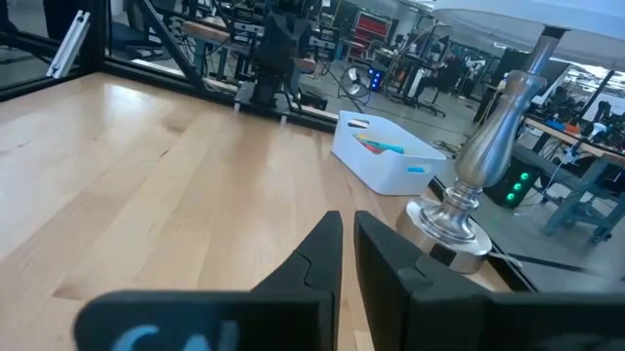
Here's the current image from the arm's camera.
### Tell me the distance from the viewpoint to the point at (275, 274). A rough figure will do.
The camera depth at the point at (275, 274) is 66 mm.

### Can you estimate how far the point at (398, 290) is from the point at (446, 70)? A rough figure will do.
Straight-line distance, the point at (446, 70) to the point at (398, 290): 4379 mm.

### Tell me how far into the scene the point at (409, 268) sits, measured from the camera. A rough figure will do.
The camera is separated from the point at (409, 268) by 67 mm.

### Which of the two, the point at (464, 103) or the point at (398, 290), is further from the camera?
Of the pair the point at (464, 103) and the point at (398, 290), the one farther out is the point at (464, 103).

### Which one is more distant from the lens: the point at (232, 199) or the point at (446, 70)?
Between the point at (232, 199) and the point at (446, 70), the one lying at greater depth is the point at (446, 70).

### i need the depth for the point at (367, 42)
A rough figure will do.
The distance from the camera to the point at (367, 42) comes out to 3785 mm.

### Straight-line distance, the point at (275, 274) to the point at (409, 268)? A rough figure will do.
A straight line from the point at (275, 274) to the point at (409, 268) would be 28 mm long.

